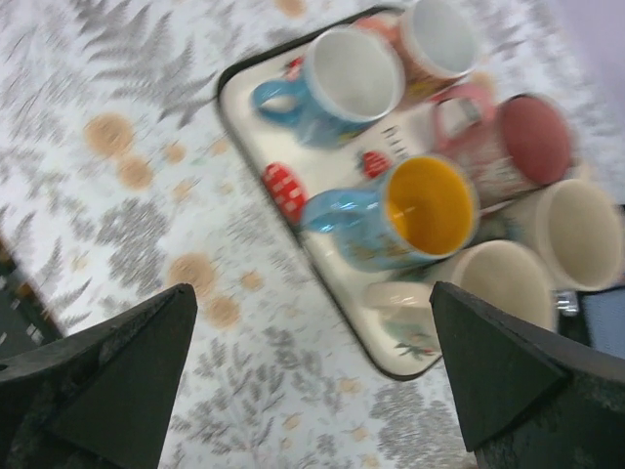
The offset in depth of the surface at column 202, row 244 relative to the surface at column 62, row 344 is 29.6 cm.
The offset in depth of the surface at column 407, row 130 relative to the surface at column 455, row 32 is 7.9 cm.
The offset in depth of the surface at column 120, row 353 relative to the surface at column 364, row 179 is -35.2 cm.
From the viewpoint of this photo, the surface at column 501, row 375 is 9.4 cm away.
